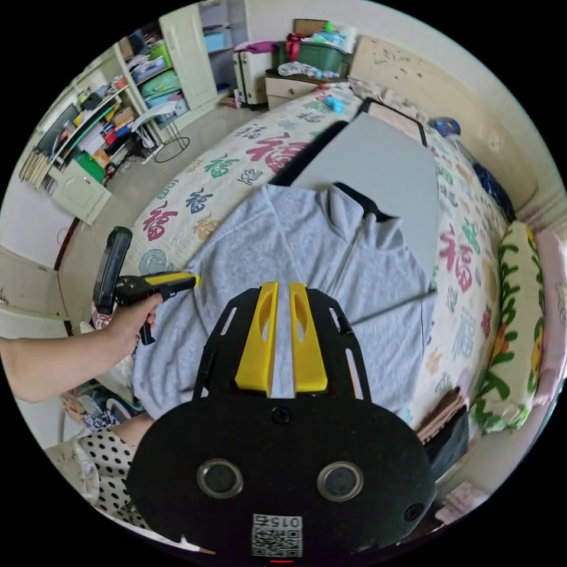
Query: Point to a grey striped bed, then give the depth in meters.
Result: I don't see a grey striped bed.
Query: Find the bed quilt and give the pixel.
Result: (236, 159)
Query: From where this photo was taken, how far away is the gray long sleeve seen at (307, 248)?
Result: It's 0.357 m away.
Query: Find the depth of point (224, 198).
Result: Depth: 0.404 m.
